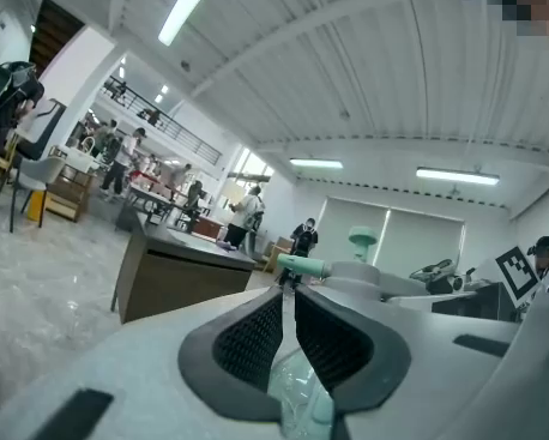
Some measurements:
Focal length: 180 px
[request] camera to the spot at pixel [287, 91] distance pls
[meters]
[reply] about 2.198 m
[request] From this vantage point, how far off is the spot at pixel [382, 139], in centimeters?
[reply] about 228.6 cm
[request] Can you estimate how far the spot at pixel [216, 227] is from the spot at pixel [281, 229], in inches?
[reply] about 87.2 in
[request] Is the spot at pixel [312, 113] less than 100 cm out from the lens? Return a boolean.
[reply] false
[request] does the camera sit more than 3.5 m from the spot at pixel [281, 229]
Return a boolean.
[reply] true
